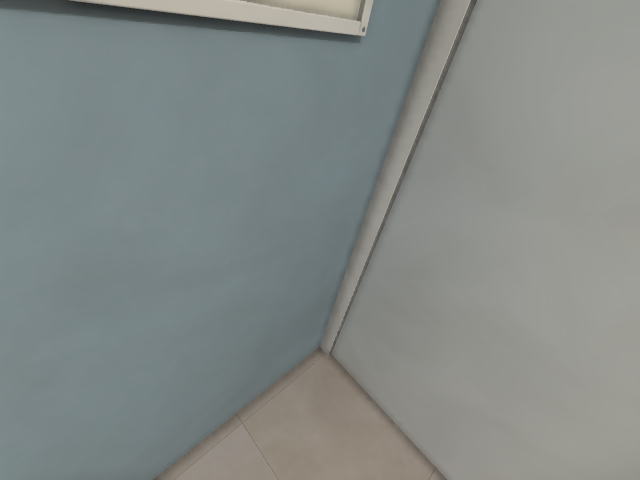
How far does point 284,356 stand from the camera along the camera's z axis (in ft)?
3.744

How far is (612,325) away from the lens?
0.561 metres

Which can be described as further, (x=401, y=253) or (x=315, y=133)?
(x=401, y=253)

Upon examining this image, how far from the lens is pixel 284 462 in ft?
3.433

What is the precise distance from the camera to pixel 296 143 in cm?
52.1

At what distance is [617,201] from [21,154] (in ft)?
2.708

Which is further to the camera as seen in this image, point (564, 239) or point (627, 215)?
point (564, 239)

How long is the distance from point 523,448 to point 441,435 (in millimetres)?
285

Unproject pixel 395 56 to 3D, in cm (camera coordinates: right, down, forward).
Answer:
(14.8, -36.0, 56.9)

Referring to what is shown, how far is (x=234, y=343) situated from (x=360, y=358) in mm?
626

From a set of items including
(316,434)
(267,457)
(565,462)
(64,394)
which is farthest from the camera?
(316,434)

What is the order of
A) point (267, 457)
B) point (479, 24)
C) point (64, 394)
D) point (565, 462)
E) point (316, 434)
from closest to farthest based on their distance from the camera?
1. point (64, 394)
2. point (479, 24)
3. point (565, 462)
4. point (267, 457)
5. point (316, 434)

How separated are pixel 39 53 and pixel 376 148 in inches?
23.91

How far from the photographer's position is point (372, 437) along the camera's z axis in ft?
3.797

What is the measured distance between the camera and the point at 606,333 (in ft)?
1.878

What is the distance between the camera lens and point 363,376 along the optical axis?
4.111ft

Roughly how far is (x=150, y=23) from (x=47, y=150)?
16.4cm

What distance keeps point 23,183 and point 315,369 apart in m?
1.249

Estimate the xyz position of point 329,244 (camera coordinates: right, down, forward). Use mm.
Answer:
(28, 13, 845)

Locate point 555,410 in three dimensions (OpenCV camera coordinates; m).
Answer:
(0.569, 0.412, 0.700)

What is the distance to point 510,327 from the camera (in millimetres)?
708

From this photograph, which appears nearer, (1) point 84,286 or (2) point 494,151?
(1) point 84,286

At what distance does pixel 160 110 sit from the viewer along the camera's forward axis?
0.340m
